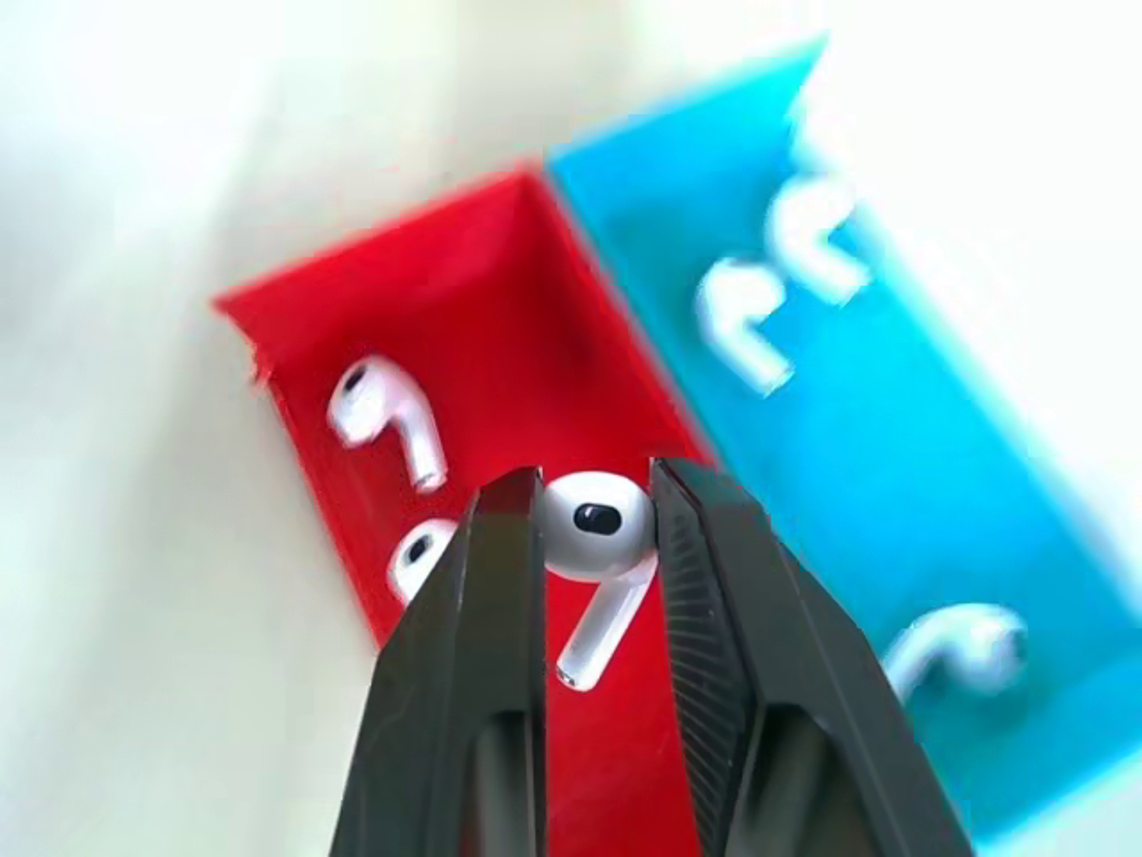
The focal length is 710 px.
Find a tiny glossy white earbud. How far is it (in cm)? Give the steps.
Location: (976, 641)
Edge pixels: (952, 606), (958, 681)
Size in the image = sqrt((958 - 952)**2 + (681 - 606)**2) = 75 px
True size ~ 1.9 cm
Distance = focal length * true size / size in the image = 710 * 1.9 / 75 = 18.0 cm
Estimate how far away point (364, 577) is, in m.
0.19
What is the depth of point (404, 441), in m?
0.19
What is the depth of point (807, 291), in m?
0.21
